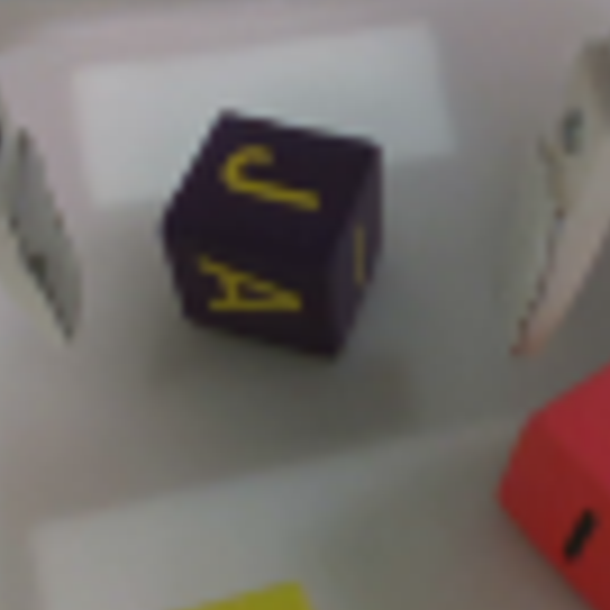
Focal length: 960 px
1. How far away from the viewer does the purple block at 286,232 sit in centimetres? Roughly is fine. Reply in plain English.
The estimated depth of the purple block at 286,232 from the camera is 18 centimeters.
